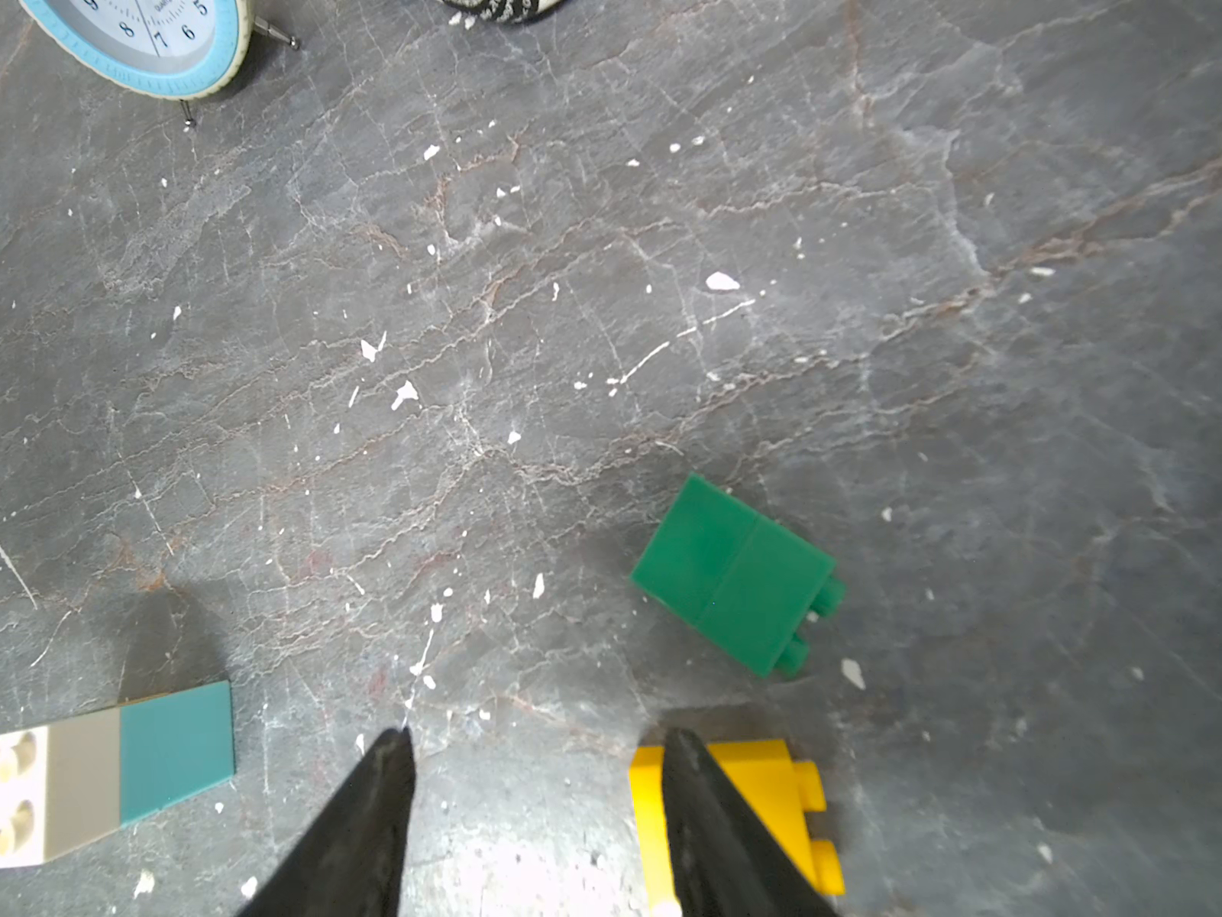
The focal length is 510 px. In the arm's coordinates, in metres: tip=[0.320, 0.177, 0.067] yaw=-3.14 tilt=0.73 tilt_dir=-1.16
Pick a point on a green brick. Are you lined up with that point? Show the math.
Green brick: at (735, 571)
Going straight down, the gripper lands at: (612, 688)
Gap right in the image ≈ 0.035 m
Gap up in the image ≈ 0.031 m
Image right, in the arm's axes = (cos(yaw), sin(yaw)) = (cos(-3.14), sin(-3.14)) = (-1.000, -0.002)
Image up, in the arm's axes = (-sin(yaw), cos(yaw)) = (0.002, -1.000)
Move = gap right × image right + gap up × image up = 0.035 × (-1.000, -0.002) + 0.031 × (0.002, -1.000) = (-0.035, -0.031) m
Target = tip + move = (0.320, 0.177) + (-0.035, -0.031) = (0.285, 0.146) m
Length of the move = √((-0.035)² + (-0.031)²) = 0.047 m
Lined up (within 0.02 m)? 0.047 ≥ 0.02, so no
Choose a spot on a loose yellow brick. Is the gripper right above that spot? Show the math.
Loose yellow brick: at (772, 795)
Going straight down, the gripper lands at: (612, 688)
Gap right in the image ≈ 0.040 m
Gap up in the image ≈ -0.016 m
Image right, in the arm's axes = (cos(yaw), sin(yaw)) = (cos(-3.14), sin(-3.14)) = (-1.000, -0.002)
Image up, in the arm's axes = (-sin(yaw), cos(yaw)) = (0.002, -1.000)
Move = gap right × image right + gap up × image up = 0.040 × (-1.000, -0.002) + (-0.016) × (0.002, -1.000) = (-0.040, 0.016) m
Target = tip + move = (0.320, 0.177) + (-0.040, 0.016) = (0.280, 0.193) m
Length of the move = √((-0.040)² + 0.016²) = 0.043 m
Lined up (within 0.02 m)? 0.043 ≥ 0.02, so no
